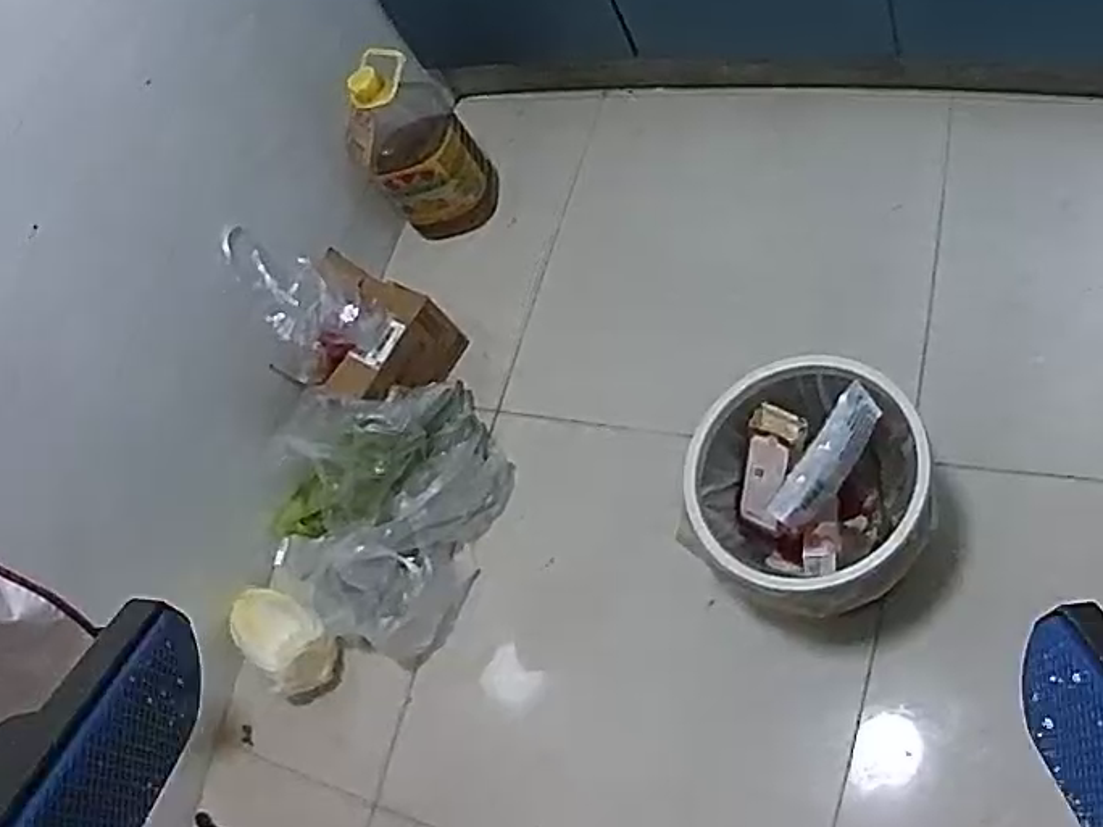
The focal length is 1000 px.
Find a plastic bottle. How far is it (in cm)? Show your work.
Location: (405, 129)
Endpoints: (374, 178), (453, 114)
Apparent size = √((453 − 374)² + (178 − 114)²) = 102 px
Physical size ≈ 15.4 cm
Distance from the camera = focal length × physical size ÷ apparent size = 1000 × 15.4 ÷ 102 = 151.0 cm
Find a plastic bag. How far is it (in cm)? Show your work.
Location: (395, 494)
Endpoints: (326, 625), (429, 387)
Apparent size = √((429 − 326)² + (625 − 387)²) = 259 px
Physical size ≈ 36.3 cm
Distance from the camera = focal length × physical size ÷ apparent size = 1000 × 36.3 ÷ 259 = 140.2 cm
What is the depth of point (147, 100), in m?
1.15
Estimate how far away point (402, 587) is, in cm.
124.1
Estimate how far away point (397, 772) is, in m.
1.20
